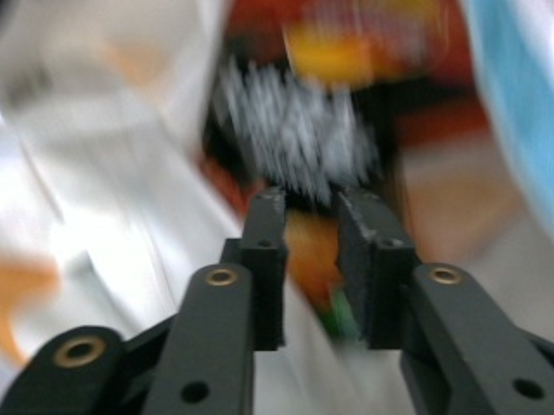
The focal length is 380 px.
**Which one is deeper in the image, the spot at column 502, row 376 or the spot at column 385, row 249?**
spot at column 385, row 249

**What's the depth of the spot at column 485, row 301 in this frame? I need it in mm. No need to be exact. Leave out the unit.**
63

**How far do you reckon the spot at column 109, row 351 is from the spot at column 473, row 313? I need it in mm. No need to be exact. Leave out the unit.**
57

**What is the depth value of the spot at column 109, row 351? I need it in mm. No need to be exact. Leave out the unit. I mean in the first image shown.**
55

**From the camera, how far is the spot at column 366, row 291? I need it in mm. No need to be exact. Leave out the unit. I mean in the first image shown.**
79

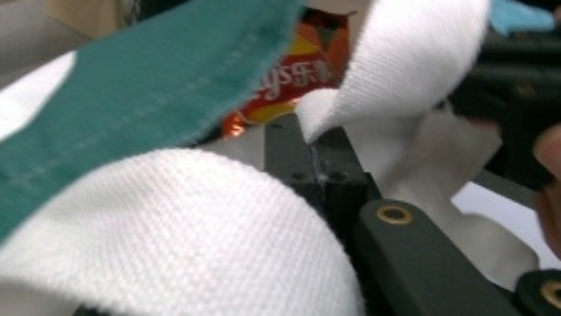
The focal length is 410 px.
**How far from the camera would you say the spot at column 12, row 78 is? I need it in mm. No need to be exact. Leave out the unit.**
1601

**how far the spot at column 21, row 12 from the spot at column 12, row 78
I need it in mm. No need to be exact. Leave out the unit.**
636

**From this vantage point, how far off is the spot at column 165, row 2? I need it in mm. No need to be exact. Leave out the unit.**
1390

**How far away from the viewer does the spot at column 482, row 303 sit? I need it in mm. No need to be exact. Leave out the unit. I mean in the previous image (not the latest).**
63

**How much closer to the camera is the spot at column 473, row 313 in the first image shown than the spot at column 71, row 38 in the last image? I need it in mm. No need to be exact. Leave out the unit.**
1843

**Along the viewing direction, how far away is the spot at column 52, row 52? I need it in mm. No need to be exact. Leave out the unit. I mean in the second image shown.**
1796

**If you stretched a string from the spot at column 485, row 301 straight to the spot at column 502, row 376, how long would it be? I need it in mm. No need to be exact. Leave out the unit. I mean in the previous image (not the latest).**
15

